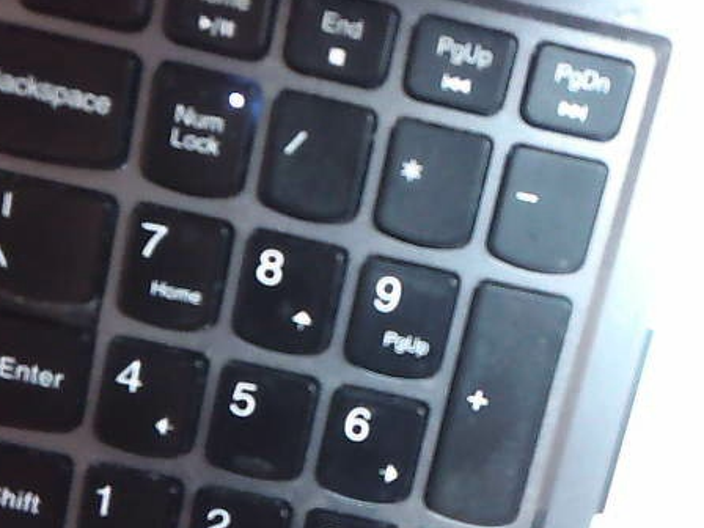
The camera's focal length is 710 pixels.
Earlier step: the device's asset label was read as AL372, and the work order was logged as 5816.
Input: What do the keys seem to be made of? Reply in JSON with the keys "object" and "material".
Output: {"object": "keys", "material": "plastic"}
Input: Estimate the true distance between the Num Lock key seen at [200, 128] and the spot at [487, 387]. Use cm. Spell it out.
Output: Five centimetres
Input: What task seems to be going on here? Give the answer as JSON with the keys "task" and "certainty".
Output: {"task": "looking closely at a keyboard, perhaps to press a key", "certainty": "low"}
Input: is the spot at [678, 154] closer than 7 centimetres to the camera
Output: Nope
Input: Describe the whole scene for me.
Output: The photo is a tilted close-up of the right side of a keyboard, with dark keys set in a grey frame. Number keys and math symbol keys fill most of the view, and a small light is lit on the Num Lock key. The area to the right of the keyboard is bright white.
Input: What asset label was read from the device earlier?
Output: The asset label was read as AL372.
Input: What distance separates the spot at [269, 154] from the spot at [145, 57] in cm? Spell it out.
Output: Two centimetres
